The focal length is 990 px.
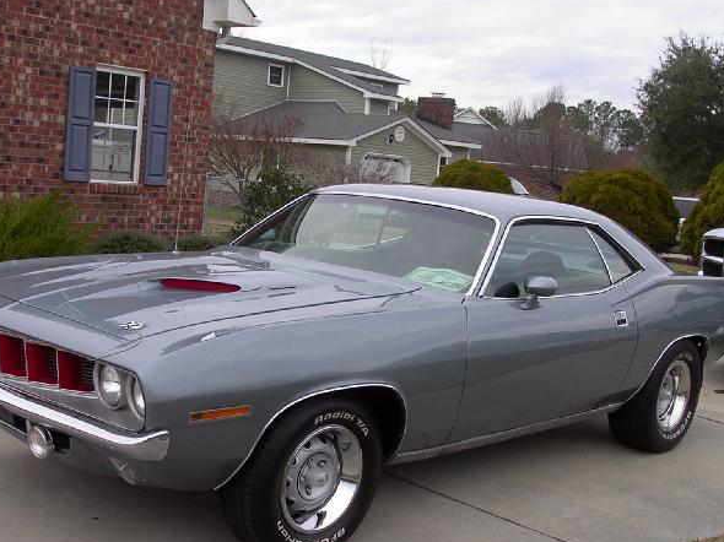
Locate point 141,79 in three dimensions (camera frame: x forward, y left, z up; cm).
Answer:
(1186, 265, 231)

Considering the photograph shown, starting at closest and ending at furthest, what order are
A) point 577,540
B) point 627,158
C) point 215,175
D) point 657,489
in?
point 577,540 → point 657,489 → point 215,175 → point 627,158

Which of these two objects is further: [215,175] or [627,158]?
[627,158]

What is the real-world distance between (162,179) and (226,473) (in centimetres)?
881

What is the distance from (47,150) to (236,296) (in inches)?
291

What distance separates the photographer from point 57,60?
10805mm

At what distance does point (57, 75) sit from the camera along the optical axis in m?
10.8

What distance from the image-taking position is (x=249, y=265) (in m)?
5.16

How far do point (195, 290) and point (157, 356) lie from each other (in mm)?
879

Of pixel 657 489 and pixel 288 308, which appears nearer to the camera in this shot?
pixel 288 308

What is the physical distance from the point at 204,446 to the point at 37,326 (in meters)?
0.88

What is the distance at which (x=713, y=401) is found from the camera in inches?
309

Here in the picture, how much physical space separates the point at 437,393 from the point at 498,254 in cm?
94

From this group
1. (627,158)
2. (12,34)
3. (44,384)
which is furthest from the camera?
(627,158)

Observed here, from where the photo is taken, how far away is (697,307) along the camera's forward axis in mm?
6193

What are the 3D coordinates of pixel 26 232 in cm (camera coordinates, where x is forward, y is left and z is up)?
(707, 243, 28)

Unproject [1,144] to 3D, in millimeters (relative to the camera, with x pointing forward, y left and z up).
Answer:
(10451, 3850, 1360)

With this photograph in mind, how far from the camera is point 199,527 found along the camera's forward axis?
436cm

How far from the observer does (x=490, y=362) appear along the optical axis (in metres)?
4.68

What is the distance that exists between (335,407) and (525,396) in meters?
1.33

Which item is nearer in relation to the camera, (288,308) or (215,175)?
(288,308)

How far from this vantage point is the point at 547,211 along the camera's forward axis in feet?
18.4

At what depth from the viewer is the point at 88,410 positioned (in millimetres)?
3644
